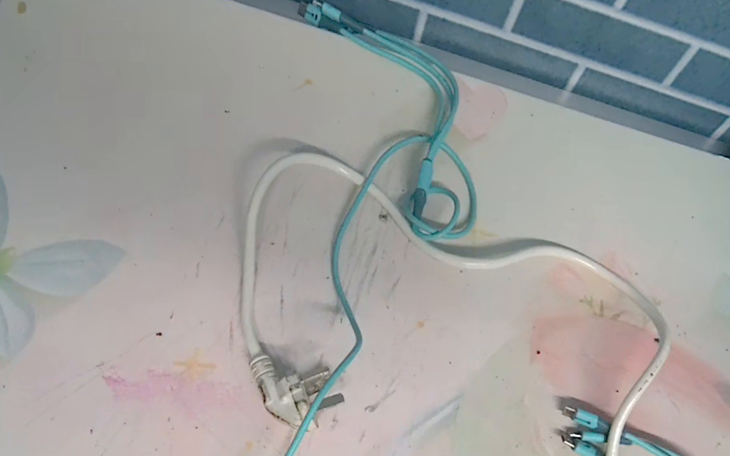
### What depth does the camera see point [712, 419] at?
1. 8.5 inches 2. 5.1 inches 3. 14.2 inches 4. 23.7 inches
3

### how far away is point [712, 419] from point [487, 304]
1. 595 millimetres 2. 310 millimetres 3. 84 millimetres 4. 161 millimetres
4

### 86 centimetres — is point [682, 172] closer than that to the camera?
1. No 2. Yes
2

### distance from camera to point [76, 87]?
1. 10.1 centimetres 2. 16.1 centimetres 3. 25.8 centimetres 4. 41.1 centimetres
4

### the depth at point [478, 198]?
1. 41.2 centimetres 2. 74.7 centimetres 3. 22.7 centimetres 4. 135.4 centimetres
1

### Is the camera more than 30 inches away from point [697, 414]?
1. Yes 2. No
2

